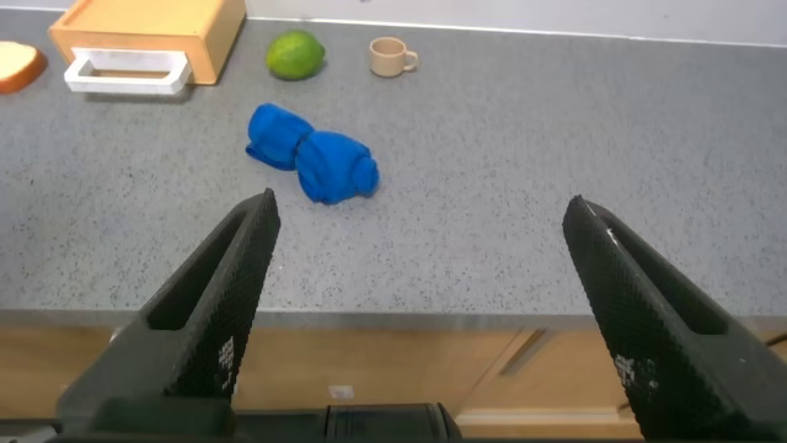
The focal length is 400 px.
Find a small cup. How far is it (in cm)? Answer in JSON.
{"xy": [389, 53], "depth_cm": 62.2}
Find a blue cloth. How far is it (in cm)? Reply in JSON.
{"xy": [335, 164], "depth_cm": 44.0}
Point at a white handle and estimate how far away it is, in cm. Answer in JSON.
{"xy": [94, 59], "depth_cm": 54.1}
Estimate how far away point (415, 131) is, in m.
0.549
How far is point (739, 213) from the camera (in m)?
0.487
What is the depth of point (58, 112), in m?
0.535
